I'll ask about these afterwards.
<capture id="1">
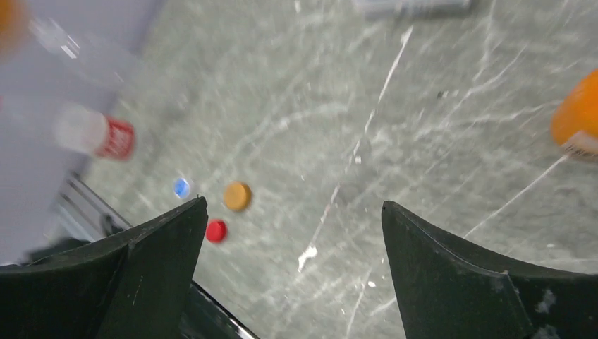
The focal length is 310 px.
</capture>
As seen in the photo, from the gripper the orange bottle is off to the right.
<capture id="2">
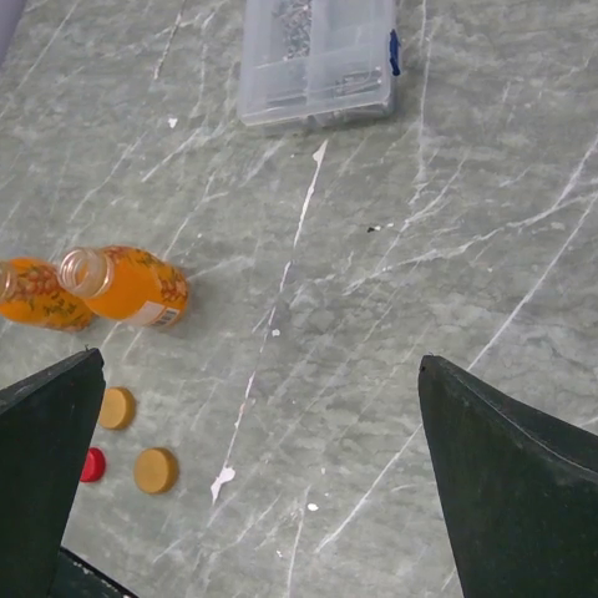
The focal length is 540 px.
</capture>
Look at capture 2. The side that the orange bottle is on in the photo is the left.
